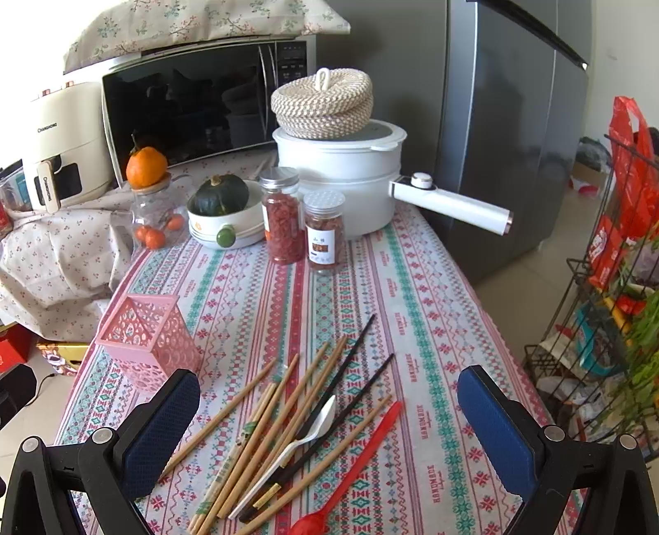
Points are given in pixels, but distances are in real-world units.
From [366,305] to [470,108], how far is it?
42.9 centimetres

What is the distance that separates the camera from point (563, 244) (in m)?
1.165

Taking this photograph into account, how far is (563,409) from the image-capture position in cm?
32.1

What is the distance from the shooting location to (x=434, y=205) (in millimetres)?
475

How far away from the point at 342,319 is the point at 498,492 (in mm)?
292

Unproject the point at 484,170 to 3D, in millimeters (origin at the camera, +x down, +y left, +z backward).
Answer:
(-243, -349, -601)

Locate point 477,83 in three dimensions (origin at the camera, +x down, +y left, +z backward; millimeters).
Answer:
(-372, -282, -448)

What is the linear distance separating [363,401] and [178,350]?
0.208 metres

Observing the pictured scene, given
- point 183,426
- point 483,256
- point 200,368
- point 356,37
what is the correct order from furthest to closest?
1. point 483,256
2. point 356,37
3. point 200,368
4. point 183,426

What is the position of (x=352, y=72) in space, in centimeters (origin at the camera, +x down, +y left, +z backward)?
(-35.5, -3.7, -44.2)

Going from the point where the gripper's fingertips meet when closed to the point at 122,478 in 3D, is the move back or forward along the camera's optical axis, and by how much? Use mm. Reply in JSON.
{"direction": "back", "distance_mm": 80}

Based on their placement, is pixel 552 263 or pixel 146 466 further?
pixel 552 263

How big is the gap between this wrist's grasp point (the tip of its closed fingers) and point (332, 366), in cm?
22.1

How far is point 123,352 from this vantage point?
9.53 inches

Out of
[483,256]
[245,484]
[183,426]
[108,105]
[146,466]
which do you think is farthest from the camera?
[483,256]

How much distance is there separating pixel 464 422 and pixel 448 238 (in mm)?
474

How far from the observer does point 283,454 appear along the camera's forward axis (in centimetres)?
24.5

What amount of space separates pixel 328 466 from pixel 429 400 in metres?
0.130

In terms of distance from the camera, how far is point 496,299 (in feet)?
2.853

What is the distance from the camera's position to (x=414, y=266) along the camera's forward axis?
49.3cm

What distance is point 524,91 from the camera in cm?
53.1

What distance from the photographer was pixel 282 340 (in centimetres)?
37.9

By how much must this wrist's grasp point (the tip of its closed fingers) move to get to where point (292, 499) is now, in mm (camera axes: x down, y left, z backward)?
(166, 36, -92)

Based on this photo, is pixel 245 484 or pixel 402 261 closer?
pixel 245 484

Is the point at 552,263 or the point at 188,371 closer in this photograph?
the point at 188,371

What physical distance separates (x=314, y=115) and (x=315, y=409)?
0.387m

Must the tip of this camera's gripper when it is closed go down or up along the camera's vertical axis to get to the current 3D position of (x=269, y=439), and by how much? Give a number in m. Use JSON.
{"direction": "down", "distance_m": 0.124}
